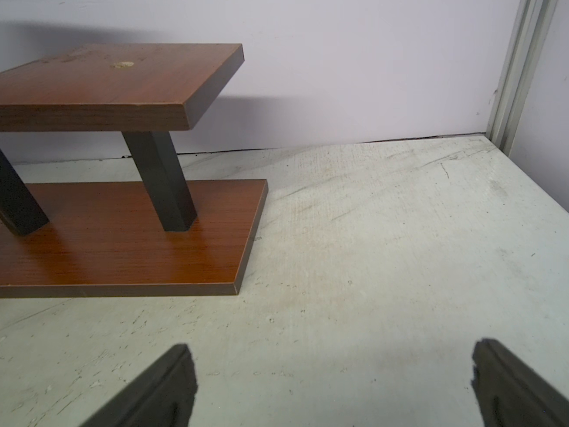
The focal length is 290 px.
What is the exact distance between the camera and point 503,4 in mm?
336

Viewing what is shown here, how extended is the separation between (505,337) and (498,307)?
0.97 inches

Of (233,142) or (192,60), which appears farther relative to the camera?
(233,142)

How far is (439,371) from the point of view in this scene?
19.6 centimetres

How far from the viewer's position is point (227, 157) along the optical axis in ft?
1.531

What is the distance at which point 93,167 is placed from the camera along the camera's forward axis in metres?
0.483

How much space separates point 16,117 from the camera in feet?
0.626

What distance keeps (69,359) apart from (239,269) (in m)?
0.130

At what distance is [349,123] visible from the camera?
1.452 ft

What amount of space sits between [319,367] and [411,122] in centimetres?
37.0

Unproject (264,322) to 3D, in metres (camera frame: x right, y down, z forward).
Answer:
(-0.013, 0.081, 0.248)

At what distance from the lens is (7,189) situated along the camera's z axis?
0.324m

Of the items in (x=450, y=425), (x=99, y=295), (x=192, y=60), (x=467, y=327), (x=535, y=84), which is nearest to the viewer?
(x=450, y=425)

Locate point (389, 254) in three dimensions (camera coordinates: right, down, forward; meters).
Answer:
(0.105, 0.038, 0.280)

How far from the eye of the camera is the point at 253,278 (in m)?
0.284

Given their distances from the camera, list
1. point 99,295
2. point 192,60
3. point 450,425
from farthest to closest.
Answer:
point 99,295 > point 192,60 > point 450,425

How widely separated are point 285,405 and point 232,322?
0.076 m

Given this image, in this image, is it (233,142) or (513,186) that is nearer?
(513,186)

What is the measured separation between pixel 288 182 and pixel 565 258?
0.313m

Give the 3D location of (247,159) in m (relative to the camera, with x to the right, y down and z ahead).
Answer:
(-0.053, -0.078, 0.457)

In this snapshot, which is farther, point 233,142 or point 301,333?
point 233,142

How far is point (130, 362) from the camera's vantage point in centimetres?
24.3

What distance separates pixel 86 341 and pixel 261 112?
316 millimetres
